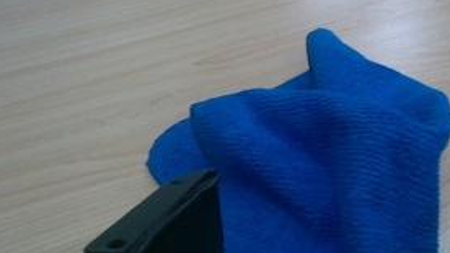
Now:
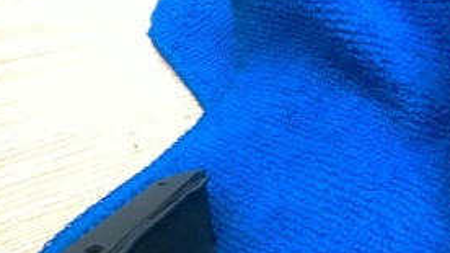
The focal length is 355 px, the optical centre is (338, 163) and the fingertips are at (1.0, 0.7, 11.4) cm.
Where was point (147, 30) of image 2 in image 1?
[146, 161]
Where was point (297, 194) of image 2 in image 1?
out of view
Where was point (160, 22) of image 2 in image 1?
[155, 156]
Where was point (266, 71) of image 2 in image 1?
[229, 196]
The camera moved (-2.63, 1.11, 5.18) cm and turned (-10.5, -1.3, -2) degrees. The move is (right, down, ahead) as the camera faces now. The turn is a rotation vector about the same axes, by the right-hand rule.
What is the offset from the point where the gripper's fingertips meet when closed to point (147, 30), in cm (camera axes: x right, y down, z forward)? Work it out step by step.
Same point in image 1: (146, 161)
Lens distortion: small
Corrected for the turn = (146, 161) rotated by (10.5, 1.3, 2) degrees = (154, 89)
Shift in y = 89 - 30 = 59 px
Pixels from centre = 89 - 163 = -74 px
Depth = (focal length * move down - pixels from centre * move ahead) / shift = (355 * 1.11 - (-74) * 5.18) / 59 = (394.05 - (-383.32)) / 59 = 777.37 / 59 = 13.2 cm
Right of the camera = (x - centre x) * depth / focal length = (147 - 338) * 13.2 / 355 = -7.1 cm
Down from the camera = (y - centre y) * depth / focal length = (30 - 163) * 13.2 / 355 = -4.9 cm
Offset = (right, down, depth) - fingertips = (-7.1, -4.9, 13.2) - (1.0, 0.7, 11.4) = (-8.1, -5.6, 1.8) cm
Between the fingers? no
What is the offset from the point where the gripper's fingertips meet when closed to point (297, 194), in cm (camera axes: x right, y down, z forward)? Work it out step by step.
Same point in image 1: out of view, so can't triangulate
Estimated depth: about 9.2 cm
Right of the camera = (x - centre x) * depth / focal length = (297 - 338) * 9.2 / 355 = -1.1 cm
Down from the camera = (y - centre y) * depth / focal length = (194 - 163) * 9.2 / 355 = 0.8 cm
Offset = (right, down, depth) - fingertips = (-1.1, 0.8, 9.2) - (1.0, 0.7, 11.4) = (-2.1, 0.1, -2.2) cm
Between the fingers? maybe
